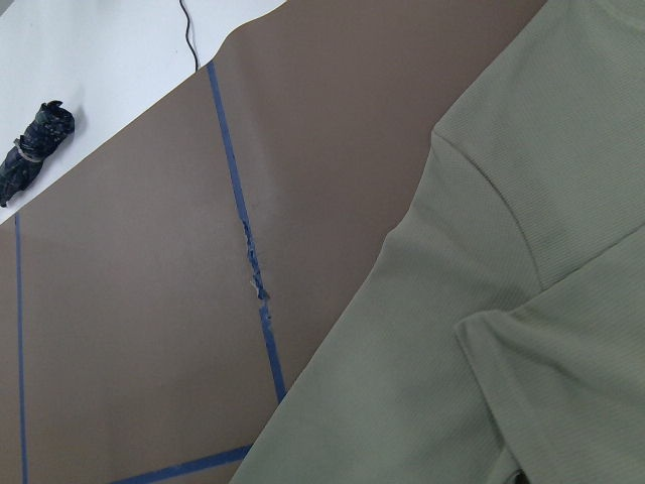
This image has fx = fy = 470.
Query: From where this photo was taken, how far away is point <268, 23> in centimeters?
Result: ~48.3cm
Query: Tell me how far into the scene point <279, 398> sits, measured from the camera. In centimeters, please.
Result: ~40.4cm
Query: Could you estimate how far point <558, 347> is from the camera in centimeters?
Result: ~29.3cm
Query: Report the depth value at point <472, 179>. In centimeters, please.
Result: ~34.2cm
